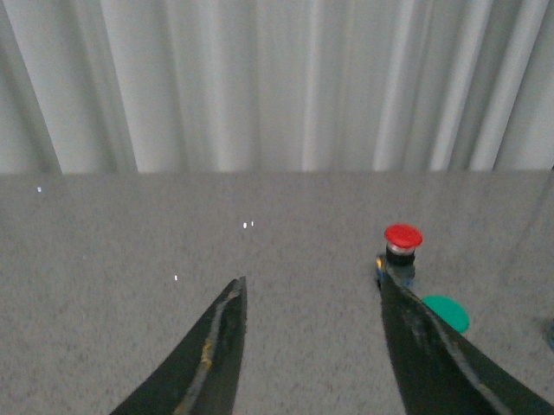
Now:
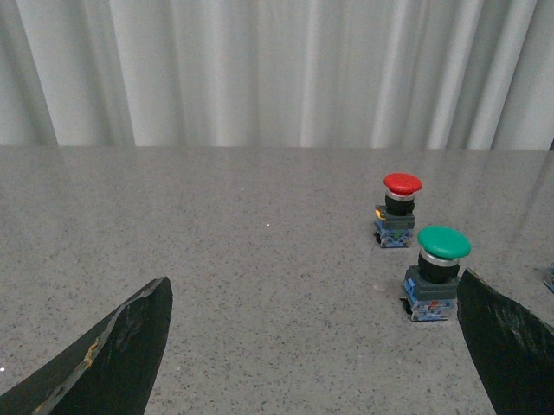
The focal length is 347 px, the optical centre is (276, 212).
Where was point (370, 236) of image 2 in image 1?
[371, 281]
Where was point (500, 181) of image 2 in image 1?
[502, 210]
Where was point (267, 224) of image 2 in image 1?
[270, 268]
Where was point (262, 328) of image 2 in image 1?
[267, 393]
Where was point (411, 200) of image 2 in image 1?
[411, 254]
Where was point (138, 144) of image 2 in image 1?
[140, 171]
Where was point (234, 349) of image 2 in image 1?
out of view
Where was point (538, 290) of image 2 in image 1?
[537, 344]
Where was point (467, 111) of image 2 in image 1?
[469, 133]
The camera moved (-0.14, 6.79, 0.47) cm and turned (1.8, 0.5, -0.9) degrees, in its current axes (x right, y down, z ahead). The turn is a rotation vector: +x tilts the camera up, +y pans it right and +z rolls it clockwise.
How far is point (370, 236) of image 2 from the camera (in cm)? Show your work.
Match in image 1: (371, 281)
Lens distortion: small
Corrected for the turn = (371, 281) rotated by (-1.8, -0.5, 0.9) degrees = (367, 294)
Shift in y = 294 − 236 = 58 px
Pixels from centre = 294 − 212 = 82 px
Depth = (focal length × move down − pixels from centre × move ahead) / shift = (347 × 6.79 − 82 × 0.47) / 58 = (2356.13 − 38.54) / 58 = 2317.59 / 58 = 40.0 cm
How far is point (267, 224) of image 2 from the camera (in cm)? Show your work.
Match in image 1: (270, 268)
Lens distortion: small
Corrected for the turn = (270, 268) rotated by (-1.8, -0.5, 0.9) degrees = (266, 279)
Shift in y = 279 − 224 = 55 px
Pixels from centre = 279 − 212 = 67 px
Depth = (focal length × move down − pixels from centre × move ahead) / shift = (347 × 6.79 − 67 × 0.47) / 55 = (2356.13 − 31.49) / 55 = 2324.64 / 55 = 42.3 cm
